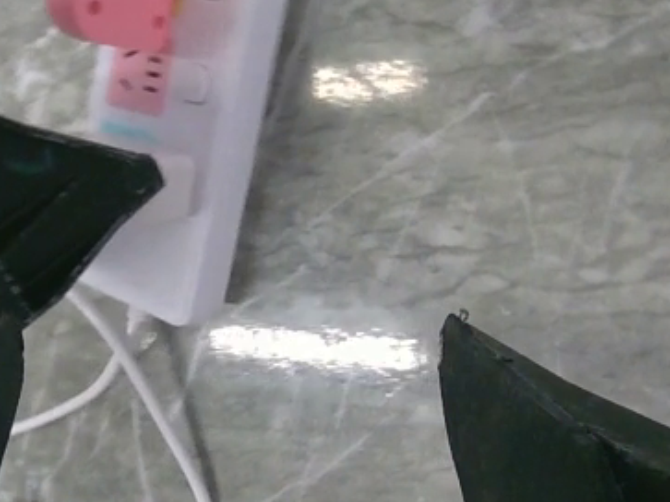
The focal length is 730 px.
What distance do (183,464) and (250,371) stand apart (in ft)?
0.209

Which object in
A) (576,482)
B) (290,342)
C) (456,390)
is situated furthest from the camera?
(290,342)

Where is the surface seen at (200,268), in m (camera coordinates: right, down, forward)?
(-0.060, 0.008, 0.318)

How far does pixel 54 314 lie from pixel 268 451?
13.8cm

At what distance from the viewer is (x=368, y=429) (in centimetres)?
32.9

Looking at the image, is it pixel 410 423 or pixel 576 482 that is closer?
pixel 576 482

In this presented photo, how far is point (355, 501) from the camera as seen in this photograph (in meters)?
0.335

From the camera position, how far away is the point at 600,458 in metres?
0.084

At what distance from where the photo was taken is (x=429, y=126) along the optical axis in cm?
30.5

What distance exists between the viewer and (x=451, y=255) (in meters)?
0.308

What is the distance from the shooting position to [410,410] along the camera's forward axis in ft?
1.055

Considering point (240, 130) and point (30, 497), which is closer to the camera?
point (240, 130)

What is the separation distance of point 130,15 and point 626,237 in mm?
206

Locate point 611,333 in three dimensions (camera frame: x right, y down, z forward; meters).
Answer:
(0.106, 0.032, 0.292)

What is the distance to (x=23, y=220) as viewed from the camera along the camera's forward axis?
0.709ft

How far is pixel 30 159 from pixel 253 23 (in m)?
0.119

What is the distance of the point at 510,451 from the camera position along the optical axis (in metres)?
0.111

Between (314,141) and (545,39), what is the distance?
0.331 ft

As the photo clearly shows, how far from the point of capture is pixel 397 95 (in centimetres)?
30.7

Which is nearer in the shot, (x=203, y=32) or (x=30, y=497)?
(x=203, y=32)

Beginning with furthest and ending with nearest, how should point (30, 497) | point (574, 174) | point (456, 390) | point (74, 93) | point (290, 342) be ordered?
1. point (30, 497)
2. point (74, 93)
3. point (290, 342)
4. point (574, 174)
5. point (456, 390)

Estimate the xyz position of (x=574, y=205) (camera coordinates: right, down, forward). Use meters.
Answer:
(0.091, -0.017, 0.291)
